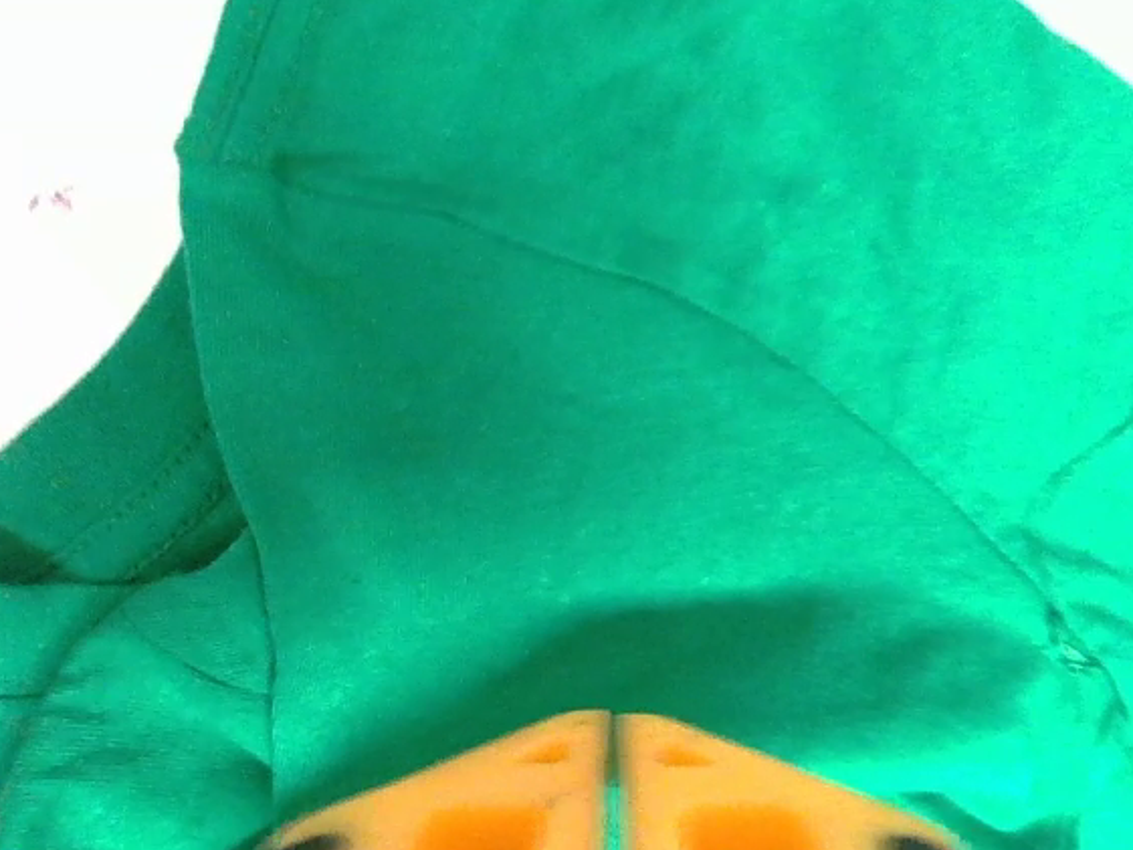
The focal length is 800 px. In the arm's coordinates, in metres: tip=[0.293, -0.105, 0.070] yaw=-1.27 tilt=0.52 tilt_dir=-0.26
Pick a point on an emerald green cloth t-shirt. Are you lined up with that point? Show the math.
Emerald green cloth t-shirt: at (740, 356)
Spot straight below the gripper: (525, 643)
Offset right in the picture ~ 0.044 m
Offset up in the picture ~ 0.053 m
Picture right, in the arm's axes = (cos(yaw), sin(yaw)) = (cos(-1.27), sin(-1.27)) = (0.296, -0.955)
Picture up, in the arm's axes = (-sin(yaw), cos(yaw)) = (0.955, 0.296)
Move = offset right * picture right + offset up * picture up = 0.044 * (0.296, -0.955) + 0.053 * (0.955, 0.296) = (0.064, -0.026) m
New position = tip + move = (0.293, -0.105) + (0.064, -0.026) = (0.357, -0.131) m
Length of the move = sqrt(0.064**2 + (-0.026)**2) = 0.069 m
Lined up (within 0.02 m)? 0.069 >= 0.02, so no
